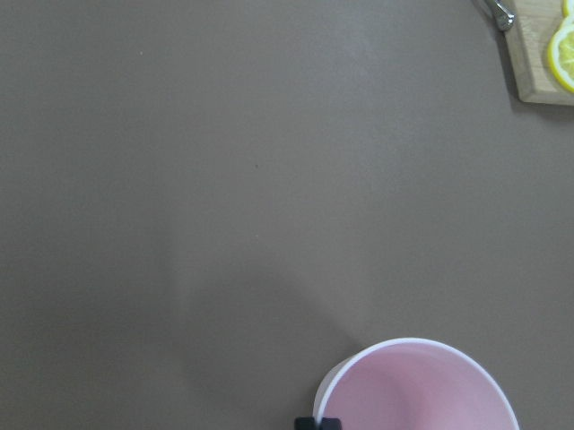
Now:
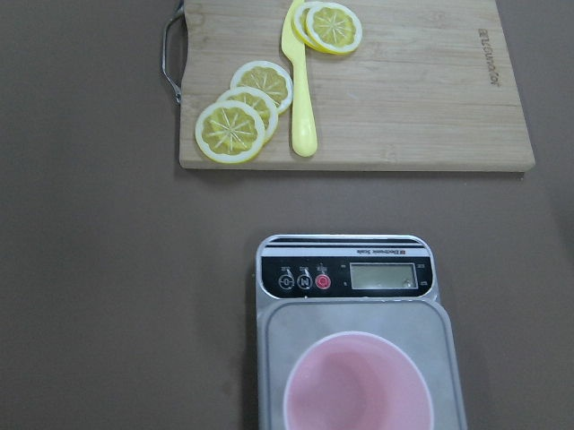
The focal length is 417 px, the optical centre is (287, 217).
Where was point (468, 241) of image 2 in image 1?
out of view
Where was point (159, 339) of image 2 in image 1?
[545, 298]
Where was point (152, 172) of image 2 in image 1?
[490, 105]
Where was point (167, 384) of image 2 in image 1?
[565, 348]
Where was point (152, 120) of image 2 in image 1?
[473, 45]
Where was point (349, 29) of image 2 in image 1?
out of view
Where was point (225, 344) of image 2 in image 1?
out of view
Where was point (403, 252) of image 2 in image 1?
out of view
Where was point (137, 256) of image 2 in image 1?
[500, 202]
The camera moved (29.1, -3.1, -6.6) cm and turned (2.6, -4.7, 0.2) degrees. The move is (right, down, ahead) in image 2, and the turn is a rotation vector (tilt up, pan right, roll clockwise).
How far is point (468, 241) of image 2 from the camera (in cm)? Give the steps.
Match in image 1: out of view, so can't triangulate
Depth ≈ 37.7 cm
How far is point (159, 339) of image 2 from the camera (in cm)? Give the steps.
Match in image 1: (545, 298)
Lens distortion: small
With the camera's turn undone = (545, 298) rotated by (-2.6, 4.7, -0.2) degrees = (598, 322)
Parallax in x = 598 - 159 = 439 px
Pixels from centre = 598 - 287 = 311 px
Depth = (focal length * move right - pixels from centre * move ahead) / parallax = (417 * 29.1 - 311 * (-6.6)) / 439 = (12134.7 - (-2052.6)) / 439 = 14187.3 / 439 = 32.3 cm
